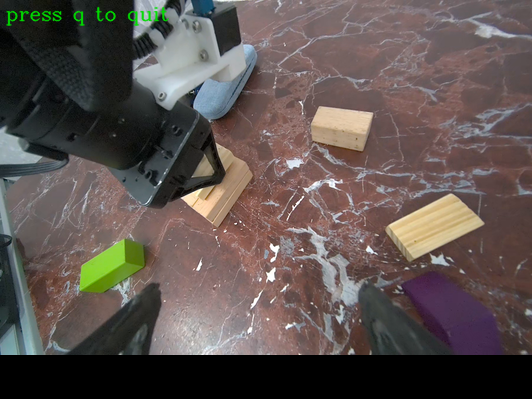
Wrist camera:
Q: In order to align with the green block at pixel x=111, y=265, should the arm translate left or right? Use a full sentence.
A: To grasp the green block at pixel x=111, y=265, the jaws have to slide left.
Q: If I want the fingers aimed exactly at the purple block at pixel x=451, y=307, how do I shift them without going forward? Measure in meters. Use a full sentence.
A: In the wrist camera view, aligning the jaws with the purple block at pixel x=451, y=307 takes a move of 0.132 m to the right and 0.044 m down.
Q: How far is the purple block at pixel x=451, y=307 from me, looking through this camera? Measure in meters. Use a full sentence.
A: Along the camera's viewing axis, the purple block at pixel x=451, y=307 is 0.134 m out.
